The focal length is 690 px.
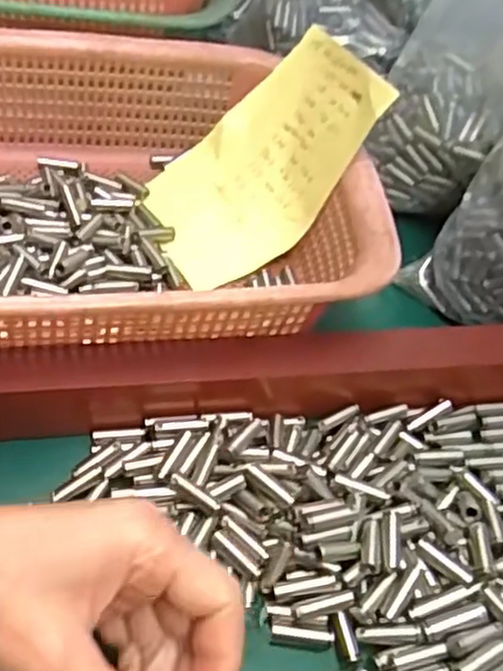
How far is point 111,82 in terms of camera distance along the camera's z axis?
0.432 meters

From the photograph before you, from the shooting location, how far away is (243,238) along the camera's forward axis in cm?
41.0

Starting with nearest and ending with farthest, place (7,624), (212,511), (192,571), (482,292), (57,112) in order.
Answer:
1. (7,624)
2. (192,571)
3. (212,511)
4. (482,292)
5. (57,112)

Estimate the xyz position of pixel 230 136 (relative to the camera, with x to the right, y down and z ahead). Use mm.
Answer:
(-15, -123, 442)

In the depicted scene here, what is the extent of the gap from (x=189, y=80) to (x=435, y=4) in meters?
0.159

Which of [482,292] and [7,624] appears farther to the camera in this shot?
[482,292]

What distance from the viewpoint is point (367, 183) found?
37.4cm

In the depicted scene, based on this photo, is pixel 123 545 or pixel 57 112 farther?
pixel 57 112

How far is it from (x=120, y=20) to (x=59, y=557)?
349mm

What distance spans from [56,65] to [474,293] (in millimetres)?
274

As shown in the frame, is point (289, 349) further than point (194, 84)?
No

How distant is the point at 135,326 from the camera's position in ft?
1.016

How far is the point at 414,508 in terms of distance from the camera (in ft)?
1.004

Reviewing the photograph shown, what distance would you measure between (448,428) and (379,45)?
273 mm

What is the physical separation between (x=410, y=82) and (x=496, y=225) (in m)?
0.121

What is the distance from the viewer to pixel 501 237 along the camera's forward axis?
1.240 feet

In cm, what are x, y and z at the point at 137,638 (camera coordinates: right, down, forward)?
(-3.9, 10.2, 22.5)

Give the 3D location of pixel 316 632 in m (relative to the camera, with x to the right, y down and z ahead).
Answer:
(0.025, 0.119, 0.275)

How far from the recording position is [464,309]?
0.406 metres

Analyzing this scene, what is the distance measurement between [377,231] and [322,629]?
187 mm

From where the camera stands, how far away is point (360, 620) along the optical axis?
11.01 inches

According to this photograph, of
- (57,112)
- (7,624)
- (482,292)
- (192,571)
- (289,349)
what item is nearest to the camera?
(7,624)

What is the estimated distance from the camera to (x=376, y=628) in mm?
278
